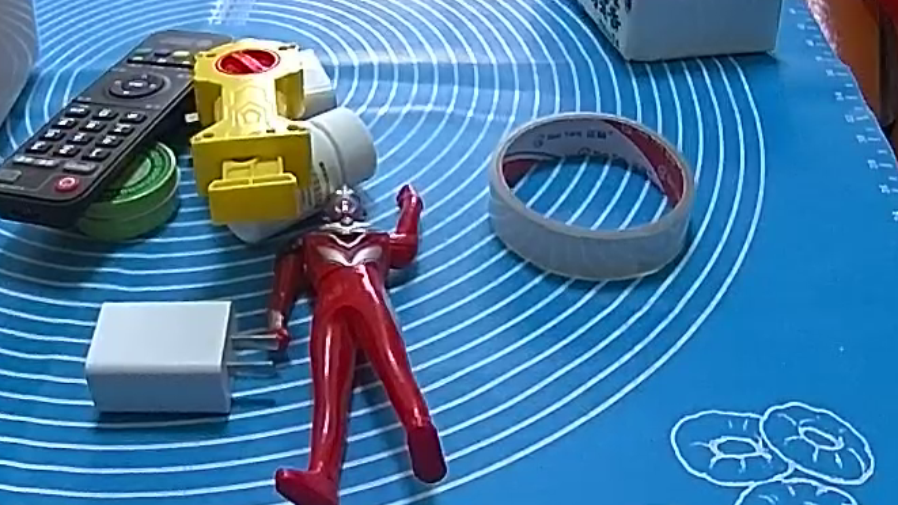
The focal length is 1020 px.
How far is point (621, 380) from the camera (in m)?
0.330
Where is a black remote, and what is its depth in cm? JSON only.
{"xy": [133, 106], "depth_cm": 43.1}
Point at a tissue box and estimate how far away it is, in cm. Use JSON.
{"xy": [662, 2], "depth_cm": 46.0}
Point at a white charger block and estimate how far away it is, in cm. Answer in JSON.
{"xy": [156, 357], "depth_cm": 32.3}
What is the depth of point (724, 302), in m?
0.353
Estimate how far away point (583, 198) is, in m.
0.405
